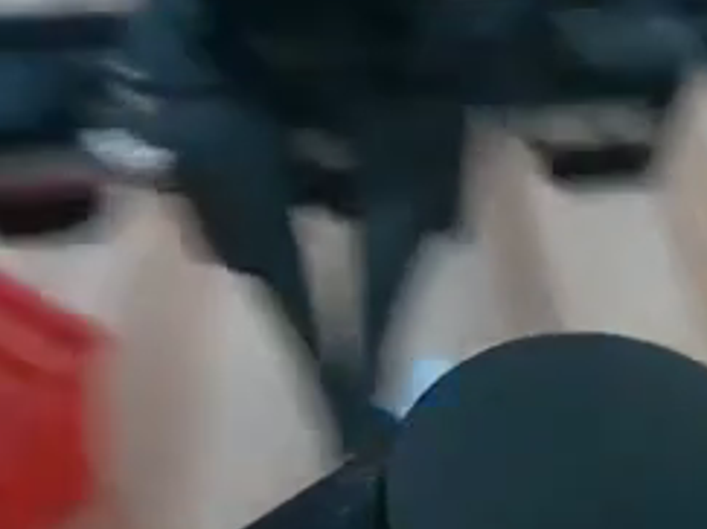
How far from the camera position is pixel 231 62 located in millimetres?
226

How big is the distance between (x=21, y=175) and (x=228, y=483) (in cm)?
11.4

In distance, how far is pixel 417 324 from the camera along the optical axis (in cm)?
35.0

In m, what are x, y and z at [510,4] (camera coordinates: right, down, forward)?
(0.084, -0.137, 0.500)

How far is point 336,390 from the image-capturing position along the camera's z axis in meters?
0.21

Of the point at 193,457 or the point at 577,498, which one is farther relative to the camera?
the point at 193,457

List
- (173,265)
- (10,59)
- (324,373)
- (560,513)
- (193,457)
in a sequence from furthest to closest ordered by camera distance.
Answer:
(10,59) → (173,265) → (193,457) → (324,373) → (560,513)

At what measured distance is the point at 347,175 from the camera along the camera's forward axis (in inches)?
8.72

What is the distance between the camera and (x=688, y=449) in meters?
0.10

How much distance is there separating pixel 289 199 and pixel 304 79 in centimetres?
2.9

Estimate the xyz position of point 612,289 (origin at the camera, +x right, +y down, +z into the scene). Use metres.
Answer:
(0.100, 0.009, 0.354)

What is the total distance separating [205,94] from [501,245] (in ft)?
0.60

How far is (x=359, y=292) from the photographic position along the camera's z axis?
212mm

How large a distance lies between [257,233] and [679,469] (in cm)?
13.5

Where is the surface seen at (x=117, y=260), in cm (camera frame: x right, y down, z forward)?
(-9.2, -0.1, 40.0)

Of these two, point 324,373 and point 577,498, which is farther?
point 324,373

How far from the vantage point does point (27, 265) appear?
15.87 inches

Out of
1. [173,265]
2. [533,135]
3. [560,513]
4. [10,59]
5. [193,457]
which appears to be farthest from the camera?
[10,59]

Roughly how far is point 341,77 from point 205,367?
0.496ft

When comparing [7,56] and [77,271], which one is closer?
[77,271]

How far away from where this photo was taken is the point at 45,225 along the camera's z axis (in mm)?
263

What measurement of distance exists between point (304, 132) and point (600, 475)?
0.14 m

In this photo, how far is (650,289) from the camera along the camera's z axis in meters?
0.35
